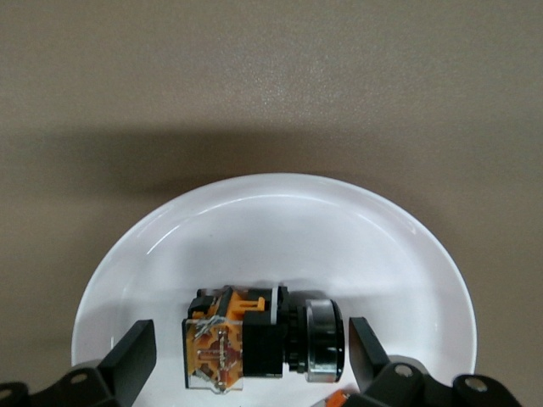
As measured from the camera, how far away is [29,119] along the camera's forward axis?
135 millimetres

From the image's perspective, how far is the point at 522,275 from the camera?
6.50 inches

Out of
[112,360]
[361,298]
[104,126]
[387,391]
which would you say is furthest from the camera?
[361,298]

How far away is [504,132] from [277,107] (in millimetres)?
104

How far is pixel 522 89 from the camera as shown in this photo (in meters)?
0.143

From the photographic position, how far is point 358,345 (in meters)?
0.132

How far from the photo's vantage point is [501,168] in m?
0.151

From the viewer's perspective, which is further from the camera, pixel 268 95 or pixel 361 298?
pixel 361 298

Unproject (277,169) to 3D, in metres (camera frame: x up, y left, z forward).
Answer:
(0.016, -0.002, 0.148)

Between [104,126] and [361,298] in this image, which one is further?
[361,298]

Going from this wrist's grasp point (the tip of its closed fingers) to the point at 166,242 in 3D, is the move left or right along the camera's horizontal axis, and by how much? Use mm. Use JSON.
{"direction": "left", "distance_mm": 36}

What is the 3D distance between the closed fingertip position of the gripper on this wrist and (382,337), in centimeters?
6.6

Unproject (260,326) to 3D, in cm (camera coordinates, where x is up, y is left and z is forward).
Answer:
(-4.9, 0.5, 13.3)

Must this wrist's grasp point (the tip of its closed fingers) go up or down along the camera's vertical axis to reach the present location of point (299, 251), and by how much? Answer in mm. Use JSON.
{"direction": "up", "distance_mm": 38}

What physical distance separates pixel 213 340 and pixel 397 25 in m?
0.151

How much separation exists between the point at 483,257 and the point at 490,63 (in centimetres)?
9.0

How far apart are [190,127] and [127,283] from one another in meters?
0.076

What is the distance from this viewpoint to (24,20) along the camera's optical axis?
0.416 ft

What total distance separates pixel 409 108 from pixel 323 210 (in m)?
0.058

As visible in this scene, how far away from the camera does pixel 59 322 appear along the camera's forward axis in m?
0.157

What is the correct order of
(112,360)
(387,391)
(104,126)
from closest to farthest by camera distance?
1. (387,391)
2. (112,360)
3. (104,126)

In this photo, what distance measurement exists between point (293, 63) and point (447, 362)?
16.0 centimetres

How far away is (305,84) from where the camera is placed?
0.138m

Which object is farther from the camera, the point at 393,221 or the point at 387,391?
the point at 393,221

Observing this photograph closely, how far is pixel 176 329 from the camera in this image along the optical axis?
0.518 ft

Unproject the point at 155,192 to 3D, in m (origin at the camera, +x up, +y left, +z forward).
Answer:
(0.006, 0.053, 0.147)

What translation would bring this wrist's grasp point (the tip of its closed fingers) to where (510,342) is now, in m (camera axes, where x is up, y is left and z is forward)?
(-0.014, -0.138, 0.010)
